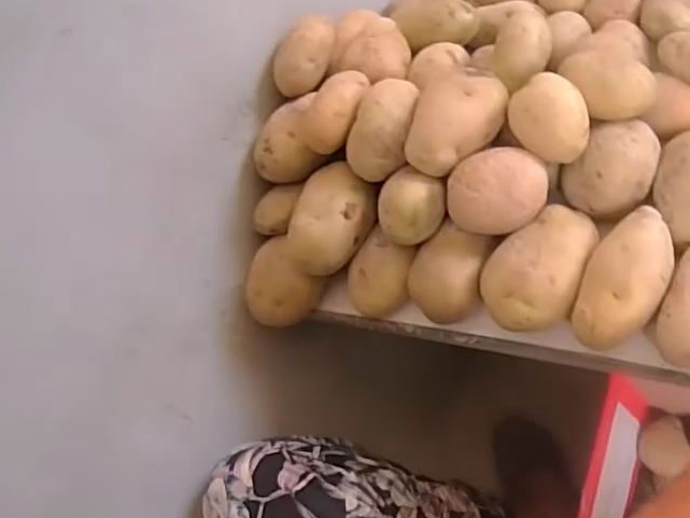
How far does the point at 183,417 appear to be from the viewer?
0.508 m

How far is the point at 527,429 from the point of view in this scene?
2.417 ft

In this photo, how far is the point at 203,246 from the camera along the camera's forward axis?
0.516 m

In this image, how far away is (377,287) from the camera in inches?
18.85

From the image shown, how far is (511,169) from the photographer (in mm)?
414
